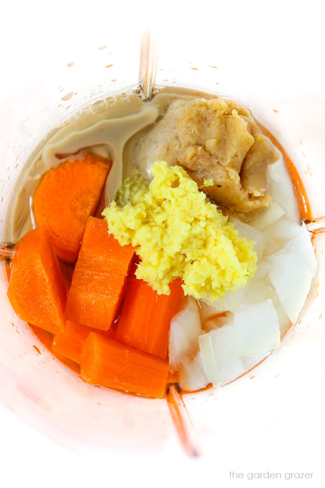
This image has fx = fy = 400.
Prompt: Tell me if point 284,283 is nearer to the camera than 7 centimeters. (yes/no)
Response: no

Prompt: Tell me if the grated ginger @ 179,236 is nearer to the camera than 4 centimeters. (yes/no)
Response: no

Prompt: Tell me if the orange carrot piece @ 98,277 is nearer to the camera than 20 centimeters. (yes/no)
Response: yes

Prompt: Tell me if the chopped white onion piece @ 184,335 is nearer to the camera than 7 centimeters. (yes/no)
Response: no

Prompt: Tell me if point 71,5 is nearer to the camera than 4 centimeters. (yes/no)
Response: no

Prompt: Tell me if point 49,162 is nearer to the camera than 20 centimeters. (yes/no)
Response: yes

